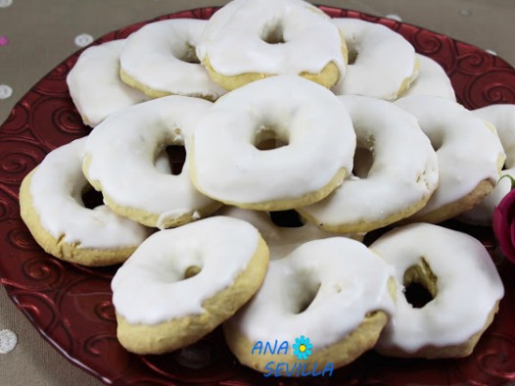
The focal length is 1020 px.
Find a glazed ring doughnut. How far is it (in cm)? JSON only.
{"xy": [317, 304], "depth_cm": 43.5}
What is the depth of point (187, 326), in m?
0.429
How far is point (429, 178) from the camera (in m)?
0.477
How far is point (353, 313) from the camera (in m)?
0.427
